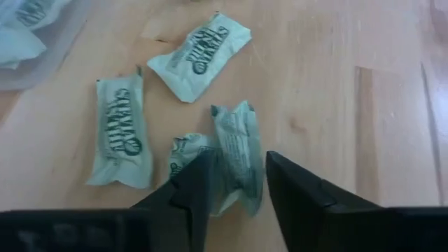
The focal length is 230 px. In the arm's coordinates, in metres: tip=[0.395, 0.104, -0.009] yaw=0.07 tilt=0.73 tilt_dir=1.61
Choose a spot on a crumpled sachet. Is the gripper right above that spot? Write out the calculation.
Crumpled sachet: pixel (234, 150)
Going straight down, the gripper lands at: (244, 164)
Offset right in the image ≈ -0.006 m
Offset up in the image ≈ 0.004 m
Image right, in the arm's axes = (cos(yaw), sin(yaw)) = (cos(0.07), sin(0.07)) = (0.998, 0.070)
Image up, in the arm's axes = (-sin(yaw), cos(yaw)) = (-0.070, 0.998)
Move = offset right · image right + offset up · image up = -0.006 · (0.998, 0.070) + 0.004 · (-0.070, 0.998) = (-0.006, 0.004) m
Goal = tip + move = (0.395, 0.104) + (-0.006, 0.004) = (0.389, 0.108) m
Length of the move = √((-0.006)² + 0.004²) = 0.007 m
Lined up (within 0.02 m)? 0.007 < 0.02, so yes
